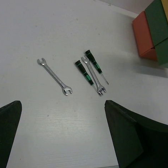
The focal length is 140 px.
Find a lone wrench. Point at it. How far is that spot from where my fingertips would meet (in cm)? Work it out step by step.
Where the fingertips would meet: at (62, 103), depth ≈ 14.9 cm
Lone wrench: at (54, 76), depth ≈ 42.7 cm
Forward = object depth - fingertip depth = 42.7 - 14.9 = 27.8 cm
Right of the fingertips ≈ -3.5 cm
Down from the fingertips ≈ -5.0 cm
Distance = sqrt(forward^2 + right^2 + down^2) = sqrt(27.8^2 + (-3.5)^2 + (-5.0)^2) = 28.5 cm
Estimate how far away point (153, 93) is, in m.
0.57
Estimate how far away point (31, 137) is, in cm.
35.4
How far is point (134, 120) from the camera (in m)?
0.09
